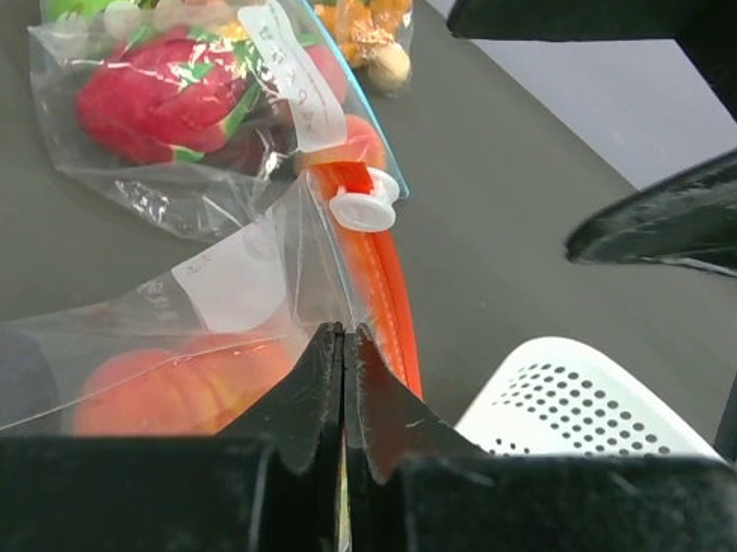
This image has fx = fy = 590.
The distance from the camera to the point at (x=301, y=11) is 19 in.
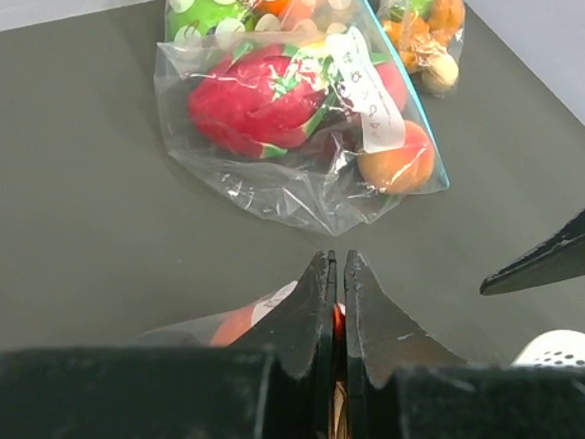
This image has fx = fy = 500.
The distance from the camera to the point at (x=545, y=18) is 28 in.
